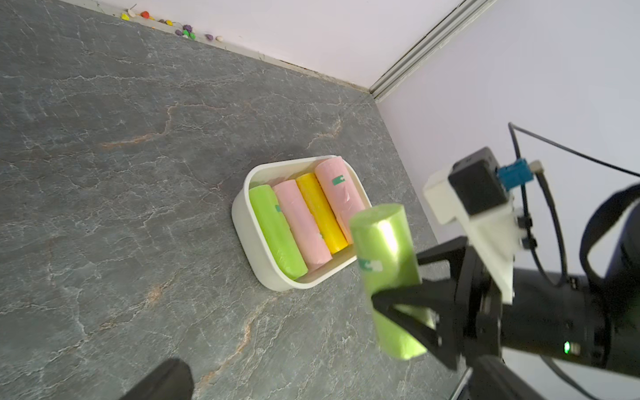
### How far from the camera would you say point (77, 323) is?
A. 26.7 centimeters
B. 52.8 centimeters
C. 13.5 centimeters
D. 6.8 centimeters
A

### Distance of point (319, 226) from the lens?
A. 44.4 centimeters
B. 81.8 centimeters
A

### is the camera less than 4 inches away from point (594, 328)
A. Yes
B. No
B

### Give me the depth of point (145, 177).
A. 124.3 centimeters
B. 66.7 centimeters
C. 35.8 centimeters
C

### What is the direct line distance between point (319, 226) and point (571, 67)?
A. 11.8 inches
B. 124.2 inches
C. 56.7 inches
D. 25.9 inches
D

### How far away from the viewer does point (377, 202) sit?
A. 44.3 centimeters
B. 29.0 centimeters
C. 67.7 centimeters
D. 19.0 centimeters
C

